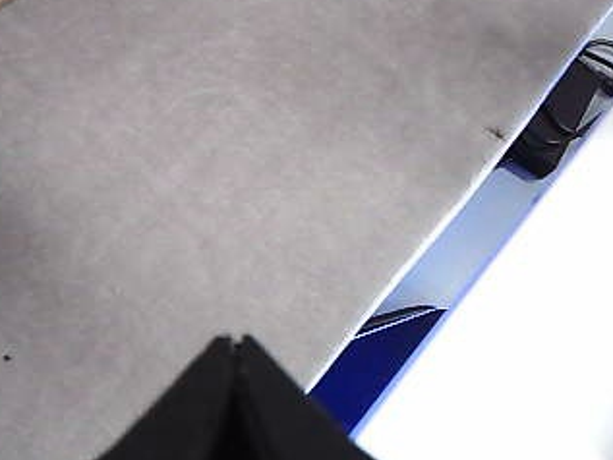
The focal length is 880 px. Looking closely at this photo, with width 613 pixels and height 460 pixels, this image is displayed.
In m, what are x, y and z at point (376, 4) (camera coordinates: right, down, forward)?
(0.038, -0.124, 0.482)

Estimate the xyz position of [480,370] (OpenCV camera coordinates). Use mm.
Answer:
(82, 66, 429)

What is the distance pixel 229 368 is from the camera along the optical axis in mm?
118

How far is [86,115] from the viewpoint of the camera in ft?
1.41

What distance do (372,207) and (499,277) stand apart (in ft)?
0.23

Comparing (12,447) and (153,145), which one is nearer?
(12,447)

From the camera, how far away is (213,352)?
0.12 meters

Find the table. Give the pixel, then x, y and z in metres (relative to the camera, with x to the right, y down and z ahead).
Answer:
(180, 111), at (-0.064, -0.061, 0.440)

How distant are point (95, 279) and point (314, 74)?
0.16 metres

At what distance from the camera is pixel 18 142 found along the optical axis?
0.42 m

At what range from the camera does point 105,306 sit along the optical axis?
40.5 centimetres

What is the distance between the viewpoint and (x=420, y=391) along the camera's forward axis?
0.42m

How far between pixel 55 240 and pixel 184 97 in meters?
0.10

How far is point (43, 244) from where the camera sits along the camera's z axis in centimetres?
40.7

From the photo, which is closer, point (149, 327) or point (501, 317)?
point (149, 327)

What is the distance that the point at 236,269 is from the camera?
42.3cm

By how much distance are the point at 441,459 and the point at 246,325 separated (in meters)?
0.11

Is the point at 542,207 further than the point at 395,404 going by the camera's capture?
Yes
